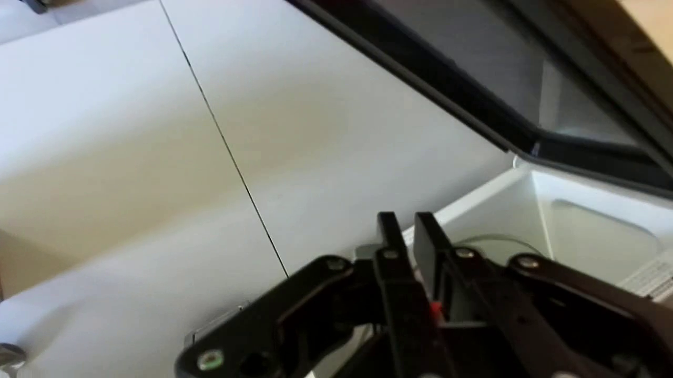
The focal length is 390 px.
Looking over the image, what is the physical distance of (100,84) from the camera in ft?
1.322

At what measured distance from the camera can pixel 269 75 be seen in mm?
455

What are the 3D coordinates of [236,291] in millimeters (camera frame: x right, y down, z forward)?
(-137, 135, 519)

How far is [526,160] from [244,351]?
553 millimetres

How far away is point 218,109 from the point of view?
1.465ft

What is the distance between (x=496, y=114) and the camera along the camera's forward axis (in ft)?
1.604

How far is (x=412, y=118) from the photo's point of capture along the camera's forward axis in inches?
20.84

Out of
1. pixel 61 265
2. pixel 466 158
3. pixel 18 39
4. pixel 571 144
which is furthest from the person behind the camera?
pixel 466 158

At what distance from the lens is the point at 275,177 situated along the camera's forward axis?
1.611 feet

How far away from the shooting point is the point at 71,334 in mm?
459

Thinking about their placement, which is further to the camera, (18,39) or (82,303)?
(82,303)

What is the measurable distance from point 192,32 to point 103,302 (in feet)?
1.095

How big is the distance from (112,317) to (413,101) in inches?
18.52

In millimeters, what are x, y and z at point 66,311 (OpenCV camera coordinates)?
(-318, 141, 451)

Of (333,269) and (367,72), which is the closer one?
(333,269)

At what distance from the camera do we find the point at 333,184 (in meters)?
0.520

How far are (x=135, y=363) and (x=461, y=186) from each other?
1.678 feet

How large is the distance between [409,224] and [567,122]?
243 millimetres

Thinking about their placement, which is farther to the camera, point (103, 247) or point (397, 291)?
point (103, 247)

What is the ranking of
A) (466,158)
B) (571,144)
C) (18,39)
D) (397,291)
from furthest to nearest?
(466,158)
(571,144)
(18,39)
(397,291)

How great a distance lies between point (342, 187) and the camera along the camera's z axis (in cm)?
52.5

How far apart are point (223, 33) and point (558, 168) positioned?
45.4 centimetres

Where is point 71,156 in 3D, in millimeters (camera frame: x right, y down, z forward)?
(-285, -37, 412)
